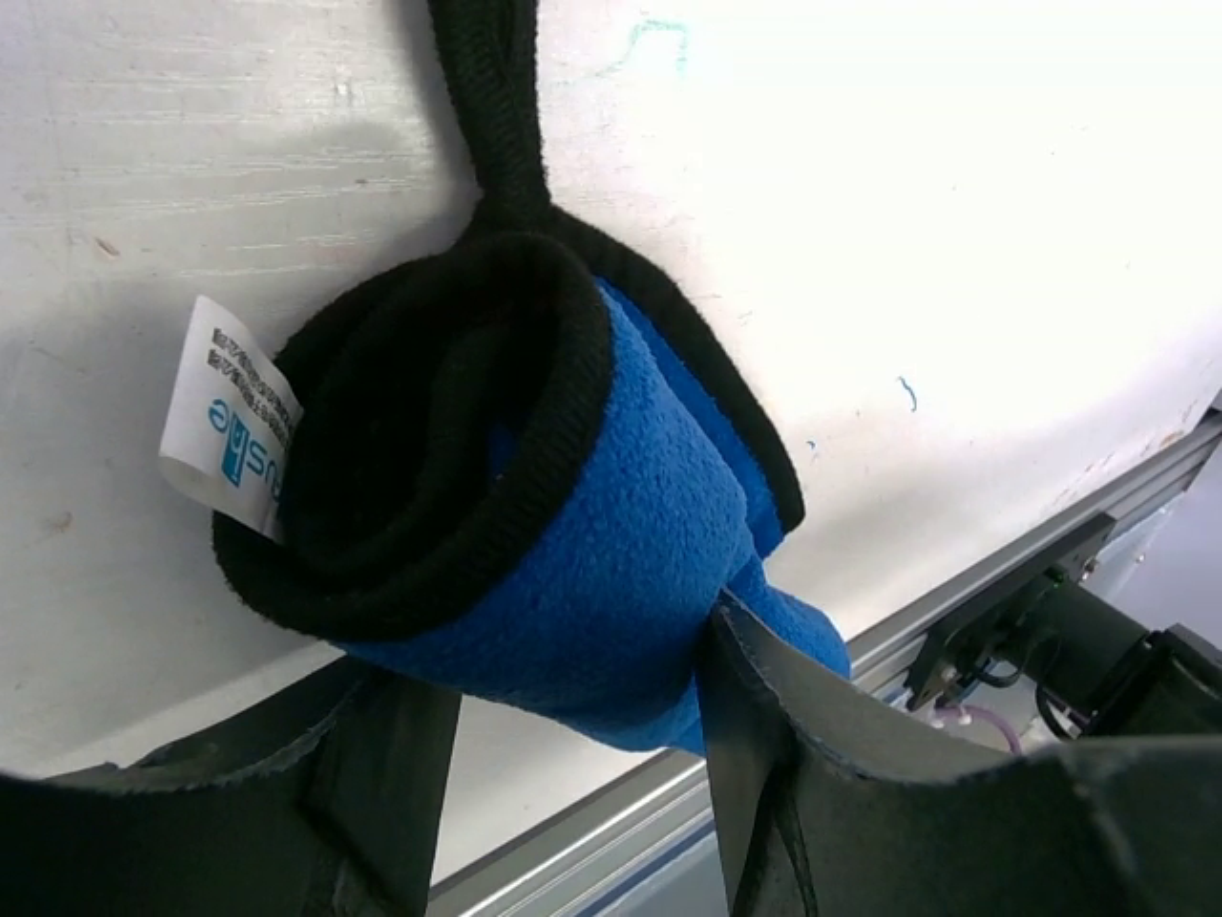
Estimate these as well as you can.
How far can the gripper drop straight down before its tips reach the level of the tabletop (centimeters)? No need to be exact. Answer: 2 cm.
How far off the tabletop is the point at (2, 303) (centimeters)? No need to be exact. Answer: 0 cm.
